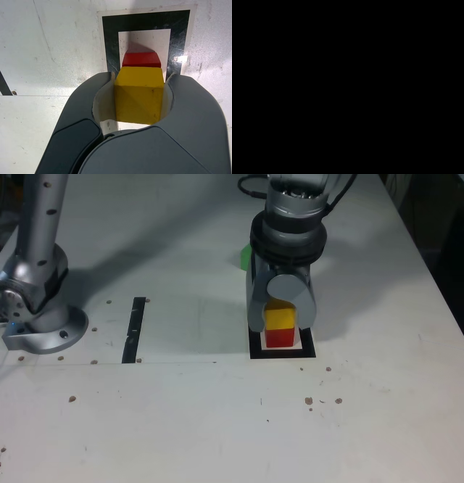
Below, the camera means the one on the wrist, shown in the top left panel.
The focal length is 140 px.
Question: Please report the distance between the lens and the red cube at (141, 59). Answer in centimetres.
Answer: 15 centimetres.

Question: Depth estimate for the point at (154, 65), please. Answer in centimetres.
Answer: 14 centimetres.

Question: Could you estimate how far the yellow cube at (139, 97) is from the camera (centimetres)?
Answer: 11 centimetres.

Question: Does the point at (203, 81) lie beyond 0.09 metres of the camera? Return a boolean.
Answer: True

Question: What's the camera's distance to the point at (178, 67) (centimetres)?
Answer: 18 centimetres.

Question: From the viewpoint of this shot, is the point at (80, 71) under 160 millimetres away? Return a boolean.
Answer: False

